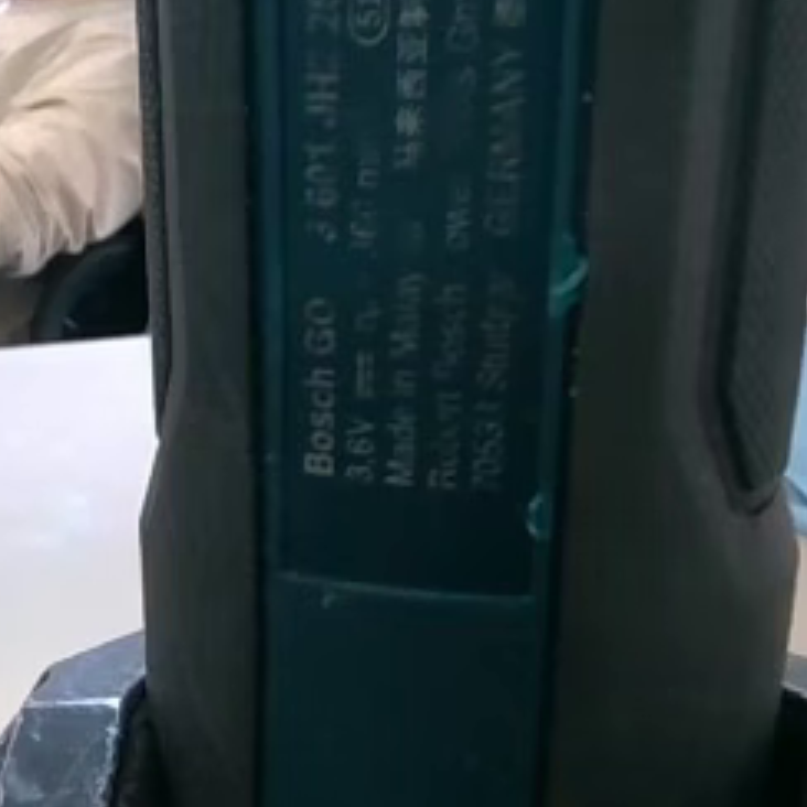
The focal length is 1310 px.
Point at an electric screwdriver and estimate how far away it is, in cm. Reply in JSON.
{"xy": [487, 147], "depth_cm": 5.8}
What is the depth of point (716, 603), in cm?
6.5
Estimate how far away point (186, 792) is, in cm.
7.4
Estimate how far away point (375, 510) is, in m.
0.062
